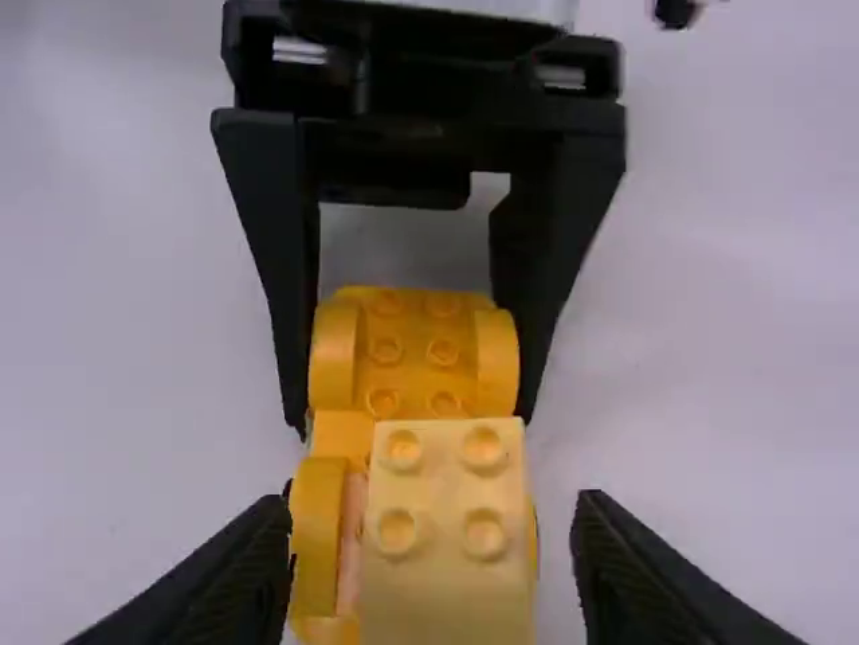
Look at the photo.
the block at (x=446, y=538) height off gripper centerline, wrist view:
0.9 cm down
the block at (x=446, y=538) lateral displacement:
0.2 cm to the right
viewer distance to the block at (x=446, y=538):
10.3 cm
